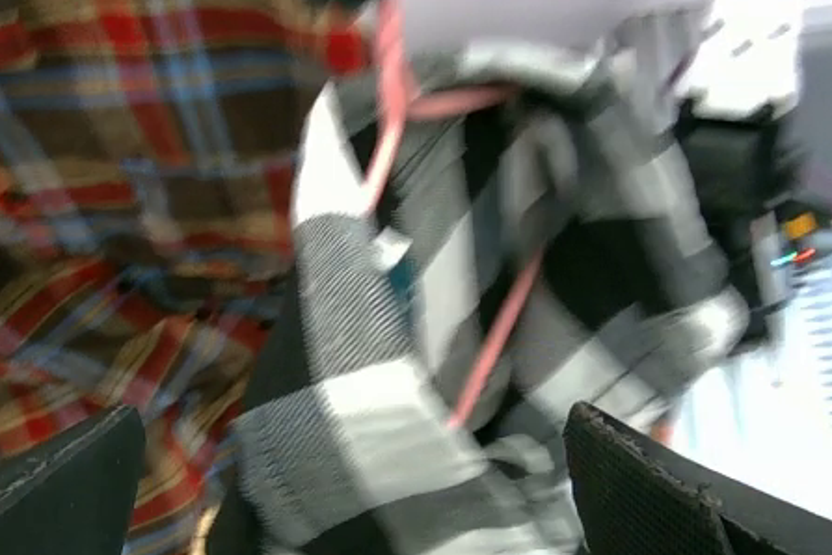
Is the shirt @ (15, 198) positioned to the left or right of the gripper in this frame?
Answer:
Left.
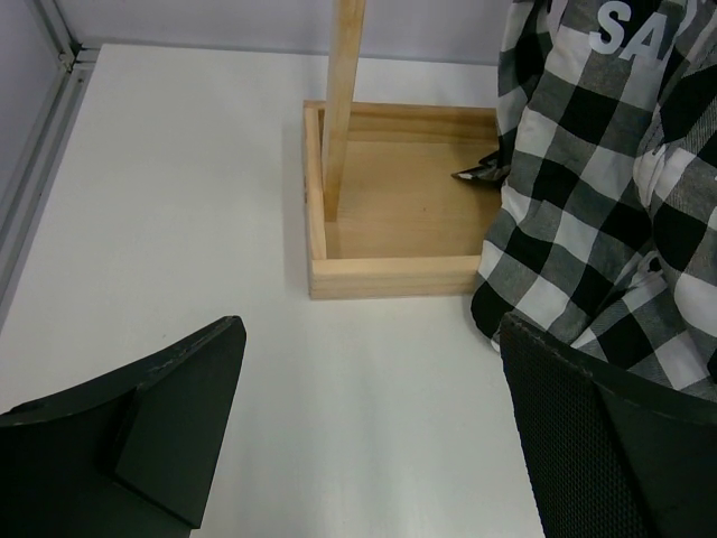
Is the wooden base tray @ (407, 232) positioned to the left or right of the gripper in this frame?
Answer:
Right.
